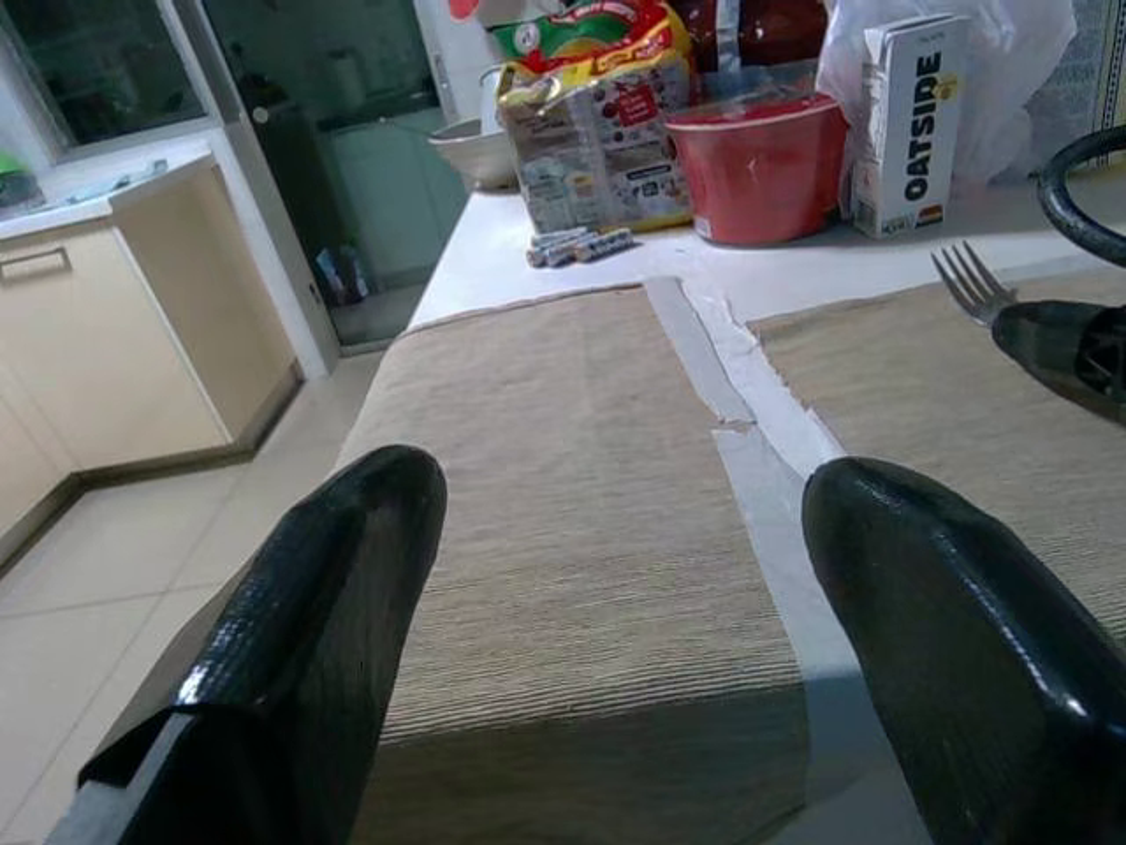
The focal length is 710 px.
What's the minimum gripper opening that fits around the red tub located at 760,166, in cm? Approx. 9.9 centimetres.
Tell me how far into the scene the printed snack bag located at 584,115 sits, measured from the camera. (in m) Approx. 0.524 metres.
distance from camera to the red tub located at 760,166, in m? Approx. 0.448 metres.
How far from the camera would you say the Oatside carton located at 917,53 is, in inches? Approx. 15.3 inches.
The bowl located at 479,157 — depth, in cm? Approx. 74.3 centimetres.
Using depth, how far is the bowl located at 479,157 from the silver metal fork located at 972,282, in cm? Approx. 52.8 centimetres.
